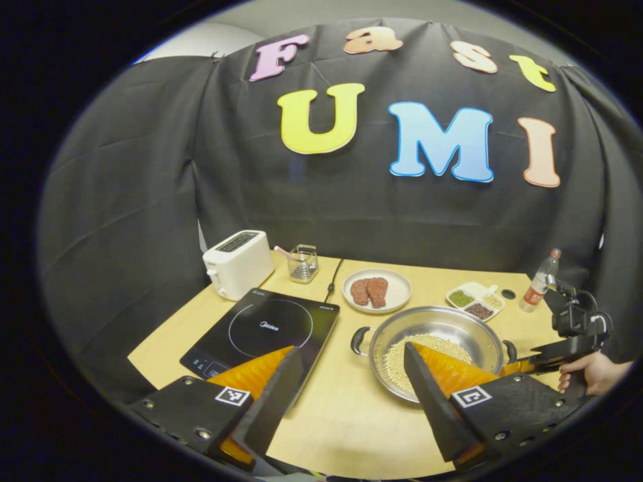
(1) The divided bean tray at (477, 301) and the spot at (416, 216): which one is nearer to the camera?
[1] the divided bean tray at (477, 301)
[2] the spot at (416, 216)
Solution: 1
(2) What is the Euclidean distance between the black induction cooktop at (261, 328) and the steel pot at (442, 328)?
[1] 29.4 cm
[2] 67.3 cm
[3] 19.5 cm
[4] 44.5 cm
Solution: 4
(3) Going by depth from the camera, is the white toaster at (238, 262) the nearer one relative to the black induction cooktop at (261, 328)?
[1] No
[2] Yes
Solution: 1
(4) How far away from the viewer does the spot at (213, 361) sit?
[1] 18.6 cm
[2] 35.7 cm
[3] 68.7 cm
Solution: 2
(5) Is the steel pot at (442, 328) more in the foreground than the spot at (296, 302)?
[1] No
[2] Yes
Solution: 2
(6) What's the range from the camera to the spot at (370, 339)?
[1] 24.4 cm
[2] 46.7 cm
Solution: 2
